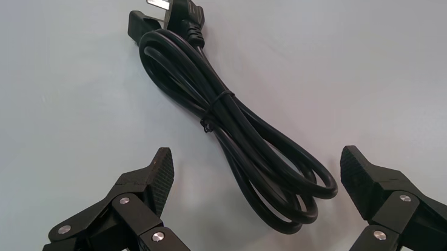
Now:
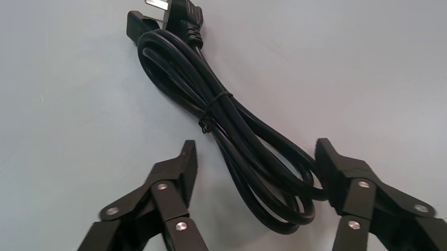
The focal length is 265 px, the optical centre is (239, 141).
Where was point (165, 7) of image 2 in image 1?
[166, 7]
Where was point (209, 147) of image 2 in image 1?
[210, 146]
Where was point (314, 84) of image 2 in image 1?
[316, 83]
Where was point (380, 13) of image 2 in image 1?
[382, 11]
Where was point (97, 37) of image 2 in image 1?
[99, 38]
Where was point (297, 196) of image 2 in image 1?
[298, 194]
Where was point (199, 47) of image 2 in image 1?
[200, 47]
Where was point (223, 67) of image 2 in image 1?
[224, 66]
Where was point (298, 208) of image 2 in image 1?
[299, 207]
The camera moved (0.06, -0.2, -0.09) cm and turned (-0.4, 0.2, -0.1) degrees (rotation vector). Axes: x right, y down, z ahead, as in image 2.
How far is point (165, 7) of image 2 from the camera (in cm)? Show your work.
In image 1: (166, 7)
Lens distortion: small
Without the rotation = (166, 7) rotated by (0.4, -0.2, 0.1) degrees = (165, 4)
Shift in y = 4 − 7 = -3 px, too small to triangulate
Depth ≈ 22.8 cm
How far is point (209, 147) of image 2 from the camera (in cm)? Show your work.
In image 1: (210, 146)
Lens distortion: small
Without the rotation = (210, 146) rotated by (0.4, -0.2, 0.1) degrees = (209, 144)
Shift in y = 144 − 147 = -3 px, too small to triangulate
Depth ≈ 20.5 cm
